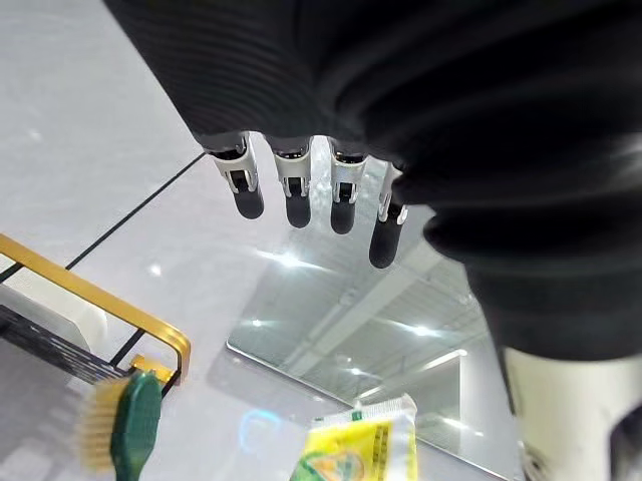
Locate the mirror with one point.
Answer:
[401, 352]

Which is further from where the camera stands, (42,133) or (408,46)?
(42,133)

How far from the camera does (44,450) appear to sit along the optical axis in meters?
0.291

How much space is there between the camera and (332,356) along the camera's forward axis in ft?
1.521

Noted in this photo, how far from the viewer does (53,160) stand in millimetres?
456

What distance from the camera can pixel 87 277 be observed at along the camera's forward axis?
0.391m

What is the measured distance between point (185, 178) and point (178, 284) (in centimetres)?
19.9

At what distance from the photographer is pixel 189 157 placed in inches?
21.95

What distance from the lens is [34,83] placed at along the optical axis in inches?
20.34

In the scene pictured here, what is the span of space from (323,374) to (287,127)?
412mm

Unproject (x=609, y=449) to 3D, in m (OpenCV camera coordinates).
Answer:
(0.114, 0.080, 0.123)

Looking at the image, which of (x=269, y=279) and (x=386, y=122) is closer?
(x=386, y=122)

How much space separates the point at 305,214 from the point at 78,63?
70.9 centimetres

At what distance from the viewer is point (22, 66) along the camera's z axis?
1.720 ft

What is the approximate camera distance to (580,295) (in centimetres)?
8.3

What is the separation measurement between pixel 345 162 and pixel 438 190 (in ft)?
0.259

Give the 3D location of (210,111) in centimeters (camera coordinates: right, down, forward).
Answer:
(-3.3, -3.9, 8.4)

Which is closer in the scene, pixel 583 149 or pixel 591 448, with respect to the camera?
pixel 583 149
